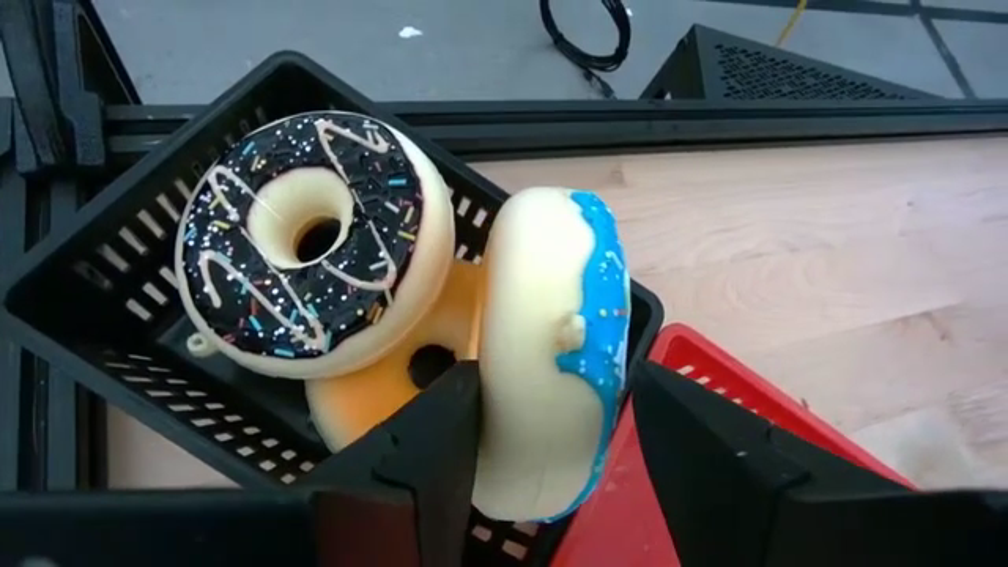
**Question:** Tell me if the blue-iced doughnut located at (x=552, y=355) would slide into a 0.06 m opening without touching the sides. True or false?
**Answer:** True

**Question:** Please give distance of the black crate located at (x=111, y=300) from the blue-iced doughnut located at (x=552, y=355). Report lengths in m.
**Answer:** 0.141 m

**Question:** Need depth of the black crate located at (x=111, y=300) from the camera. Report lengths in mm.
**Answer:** 151 mm

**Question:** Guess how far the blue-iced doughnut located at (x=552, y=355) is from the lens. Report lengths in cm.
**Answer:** 9.1 cm

